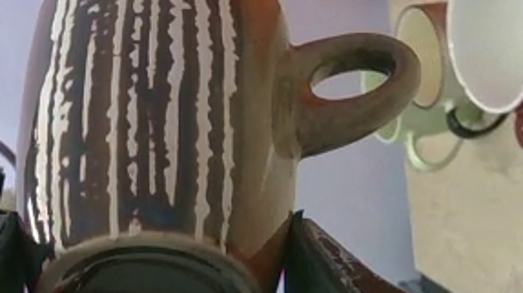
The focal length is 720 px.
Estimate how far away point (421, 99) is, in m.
0.616
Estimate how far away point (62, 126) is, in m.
0.132
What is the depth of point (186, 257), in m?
0.120
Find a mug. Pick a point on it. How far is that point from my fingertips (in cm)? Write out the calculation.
Where the fingertips would meet: pixel (157, 224), depth ≈ 14.9 cm
Mug: pixel (172, 113), depth ≈ 12.7 cm
Ahead = object depth − fingertip depth = 12.7 − 14.9 = -2.2 cm
Right of the fingertips ≈ 0.3 cm
Down from the fingertips ≈ -2.2 cm
Distance = √(ahead² + right² + down²) = √((-2.2)² + 0.3² + (-2.2)²) = 3.1 cm
